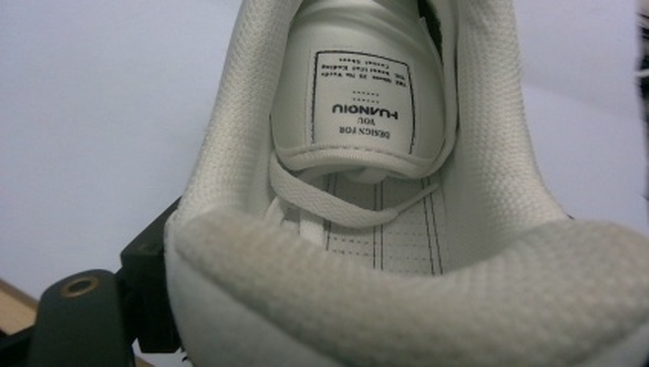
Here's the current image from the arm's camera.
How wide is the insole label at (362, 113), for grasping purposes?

3.1 cm

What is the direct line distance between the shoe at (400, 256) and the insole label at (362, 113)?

4.4 cm

